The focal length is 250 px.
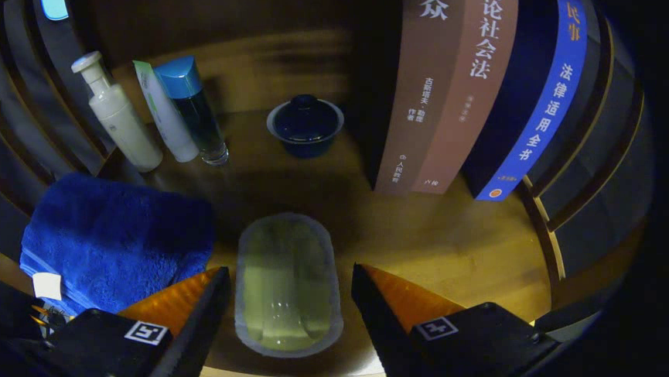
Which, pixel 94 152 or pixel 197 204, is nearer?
pixel 197 204

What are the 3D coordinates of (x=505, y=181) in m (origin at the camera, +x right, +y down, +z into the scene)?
(0.167, -0.004, 0.204)

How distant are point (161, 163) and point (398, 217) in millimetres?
284

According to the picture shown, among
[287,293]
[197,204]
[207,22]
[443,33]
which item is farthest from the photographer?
[207,22]

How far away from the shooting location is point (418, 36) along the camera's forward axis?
108mm

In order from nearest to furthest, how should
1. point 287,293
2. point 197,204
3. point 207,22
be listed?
point 287,293, point 197,204, point 207,22

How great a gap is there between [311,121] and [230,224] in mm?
133

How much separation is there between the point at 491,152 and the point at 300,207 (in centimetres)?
18.8

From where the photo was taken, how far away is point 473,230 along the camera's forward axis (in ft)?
0.703

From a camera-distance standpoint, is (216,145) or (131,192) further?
(216,145)

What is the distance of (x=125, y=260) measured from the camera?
12.5cm

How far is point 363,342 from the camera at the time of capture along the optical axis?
15.5 cm

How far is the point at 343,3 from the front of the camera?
20.1cm

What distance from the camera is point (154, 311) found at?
2.99 inches

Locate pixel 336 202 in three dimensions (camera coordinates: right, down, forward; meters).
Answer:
(0.002, 0.015, 0.235)

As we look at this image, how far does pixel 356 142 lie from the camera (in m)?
0.285

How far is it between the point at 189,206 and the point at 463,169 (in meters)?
0.271

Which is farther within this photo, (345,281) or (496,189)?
(496,189)

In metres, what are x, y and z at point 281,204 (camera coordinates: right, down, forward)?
(-0.048, 0.018, 0.232)

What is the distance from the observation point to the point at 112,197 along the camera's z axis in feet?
0.492

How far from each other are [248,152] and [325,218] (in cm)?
12.9

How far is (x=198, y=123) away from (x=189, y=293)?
0.184 m

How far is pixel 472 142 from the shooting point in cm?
17.8
